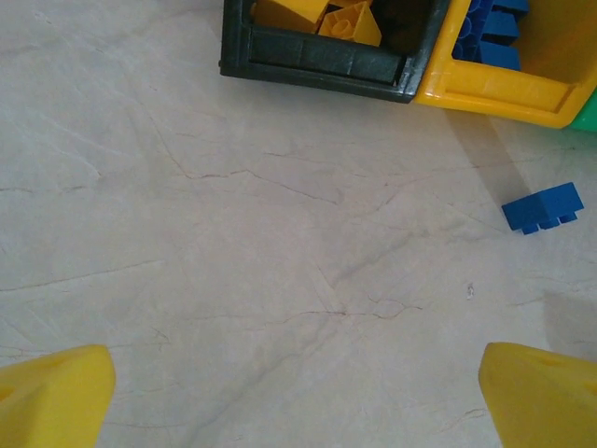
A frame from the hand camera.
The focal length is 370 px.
> Could you tell me whether the blue lego at x=552, y=207 would fit into a gap 5 centimeters wide?
Options: No | Yes
Yes
> Along the viewing direction, how far away is the black bin?
Options: 21.6 centimeters | 11.7 centimeters
21.6 centimeters
> So how far away from us is the blue lego at x=552, y=207 in this picture?
Options: 16.1 centimeters | 23.0 centimeters | 33.1 centimeters | 11.2 centimeters
23.0 centimeters
